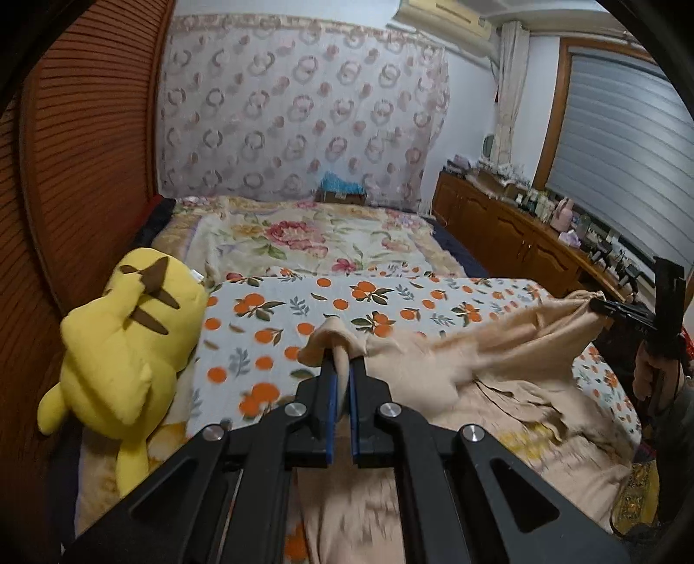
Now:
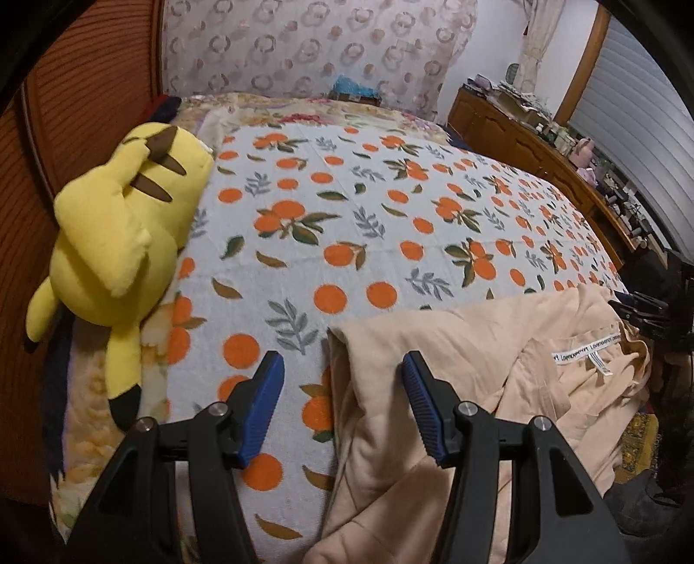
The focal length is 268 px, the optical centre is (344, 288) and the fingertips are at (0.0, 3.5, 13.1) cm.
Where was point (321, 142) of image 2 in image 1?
[295, 303]
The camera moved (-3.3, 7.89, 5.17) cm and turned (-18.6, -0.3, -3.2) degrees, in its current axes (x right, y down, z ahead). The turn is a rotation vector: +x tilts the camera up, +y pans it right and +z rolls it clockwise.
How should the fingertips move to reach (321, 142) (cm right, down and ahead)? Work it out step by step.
Same point in image 1: (295, 303)
Lens distortion: too large to triangulate
Depth by eye ~ 28.3 cm
Right of the camera ~ -2.7 cm
Down from the camera ~ -17.4 cm
From the fingertips = (right, down, depth) - fingertips = (-2.7, -17.4, 28.3) - (0.0, 3.5, 13.1) = (-2.7, -20.9, 15.2) cm
If I closed now, would that point be between the fingertips? no
